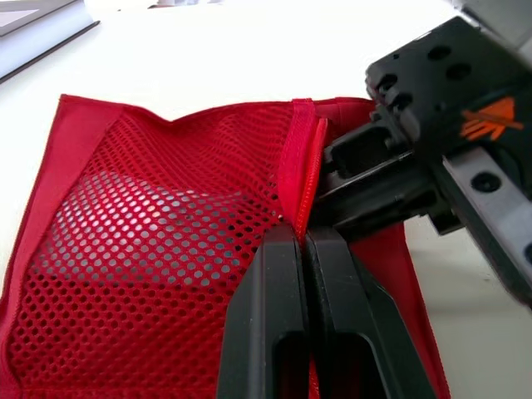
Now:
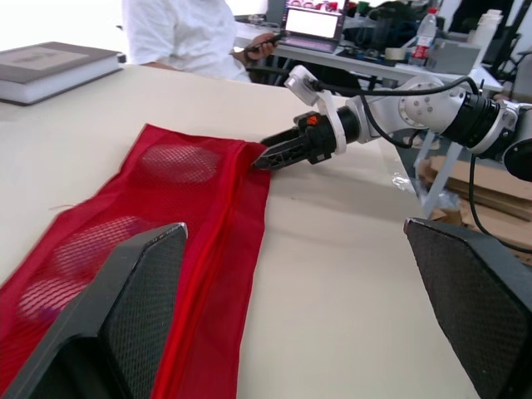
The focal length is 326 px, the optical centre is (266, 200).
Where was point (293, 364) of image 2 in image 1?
out of view
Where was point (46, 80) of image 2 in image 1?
out of view
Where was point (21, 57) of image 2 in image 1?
out of view
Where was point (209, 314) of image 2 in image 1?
out of view
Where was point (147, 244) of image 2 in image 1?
on the gripper
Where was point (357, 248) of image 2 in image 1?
out of view
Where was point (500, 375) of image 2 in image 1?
on the gripper
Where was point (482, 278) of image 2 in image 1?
on the gripper
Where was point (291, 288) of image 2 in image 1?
out of view
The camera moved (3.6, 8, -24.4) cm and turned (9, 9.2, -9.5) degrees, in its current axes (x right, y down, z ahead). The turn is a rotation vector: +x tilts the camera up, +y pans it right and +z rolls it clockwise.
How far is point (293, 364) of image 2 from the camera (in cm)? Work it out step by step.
In image 1: out of view, so can't triangulate
Depth ≈ 21.2 cm
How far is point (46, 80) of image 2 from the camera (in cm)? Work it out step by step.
In image 1: out of view, so can't triangulate
Depth ≈ 52.1 cm
